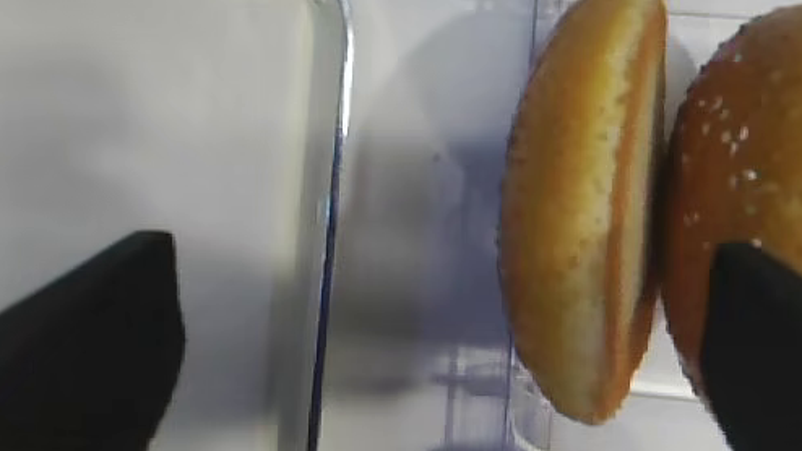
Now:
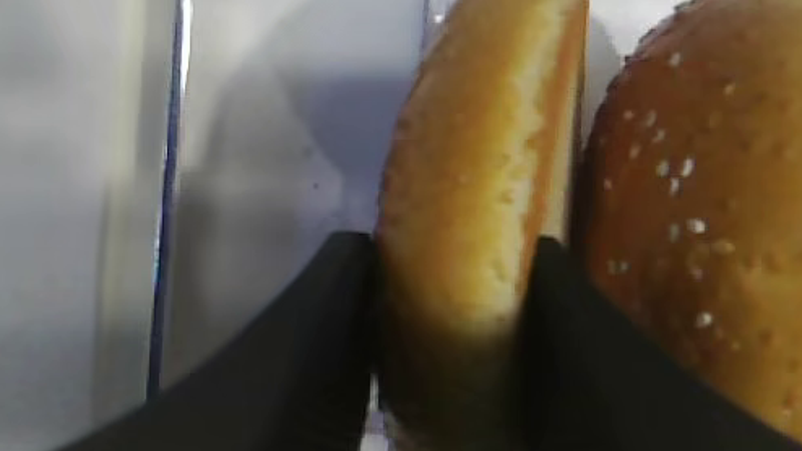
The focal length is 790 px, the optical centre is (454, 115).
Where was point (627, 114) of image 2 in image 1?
[701, 102]
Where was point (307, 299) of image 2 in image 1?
on the gripper
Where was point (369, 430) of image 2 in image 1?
[486, 394]
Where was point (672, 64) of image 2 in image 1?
[735, 62]
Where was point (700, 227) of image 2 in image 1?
[752, 176]
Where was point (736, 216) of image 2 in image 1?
[778, 165]
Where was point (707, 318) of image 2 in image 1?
[757, 243]
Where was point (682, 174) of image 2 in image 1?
[740, 138]
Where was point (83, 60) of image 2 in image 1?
[266, 83]
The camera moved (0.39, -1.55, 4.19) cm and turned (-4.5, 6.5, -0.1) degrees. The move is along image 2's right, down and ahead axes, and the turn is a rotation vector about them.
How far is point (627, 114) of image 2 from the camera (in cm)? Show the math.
Match in image 1: (701, 102)
Lens distortion: small
Corrected for the turn = (701, 102) rotated by (4.5, -6.5, 0.1) degrees = (606, 41)
Parallax in y = 41 - 114 = -73 px
Pixels from centre = 41 - 115 = -74 px
Depth = (focal length * move down - pixels from centre * move ahead) / parallax = (790 * (-1.55) - (-74) * 4.19) / (-73) = (-1224.5 - (-310.06)) / (-73) = -914.44 / (-73) = 12.5 cm
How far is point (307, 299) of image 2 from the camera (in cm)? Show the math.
Match in image 1: it moves with the camera, so can't triangulate
Estimated depth ~ 9.5 cm
